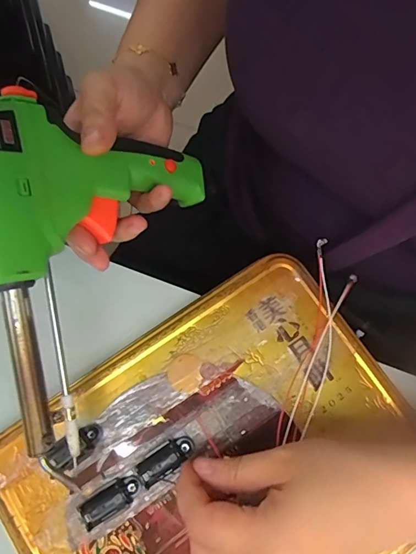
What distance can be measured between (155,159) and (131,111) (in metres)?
0.031

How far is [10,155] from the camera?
0.650 ft

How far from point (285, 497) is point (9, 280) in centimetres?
16.0

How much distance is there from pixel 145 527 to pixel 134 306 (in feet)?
0.435

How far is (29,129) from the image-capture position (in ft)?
0.677

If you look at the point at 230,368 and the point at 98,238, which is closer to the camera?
the point at 98,238

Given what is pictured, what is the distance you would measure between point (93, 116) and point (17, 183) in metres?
0.055

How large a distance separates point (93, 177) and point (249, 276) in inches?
4.68

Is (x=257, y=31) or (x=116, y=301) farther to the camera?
(x=116, y=301)

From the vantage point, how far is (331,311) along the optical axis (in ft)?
0.928

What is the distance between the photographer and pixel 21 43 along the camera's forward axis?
0.642m

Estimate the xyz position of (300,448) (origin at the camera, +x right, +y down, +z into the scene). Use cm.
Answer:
(4.7, 8.8, 22.1)

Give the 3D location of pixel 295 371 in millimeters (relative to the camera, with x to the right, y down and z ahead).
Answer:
(55, 60, 274)

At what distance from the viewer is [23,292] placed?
20.2cm

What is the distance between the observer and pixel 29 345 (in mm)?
202

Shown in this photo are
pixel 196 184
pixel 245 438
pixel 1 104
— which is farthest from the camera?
pixel 196 184

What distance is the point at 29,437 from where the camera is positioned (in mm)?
201

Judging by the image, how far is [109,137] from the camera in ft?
0.723

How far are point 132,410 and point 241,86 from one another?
204 millimetres

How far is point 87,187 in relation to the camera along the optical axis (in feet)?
0.744

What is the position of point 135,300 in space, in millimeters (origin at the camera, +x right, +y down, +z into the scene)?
(-50, 16, 296)

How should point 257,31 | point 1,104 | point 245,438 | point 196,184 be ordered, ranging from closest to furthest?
1. point 1,104
2. point 257,31
3. point 245,438
4. point 196,184
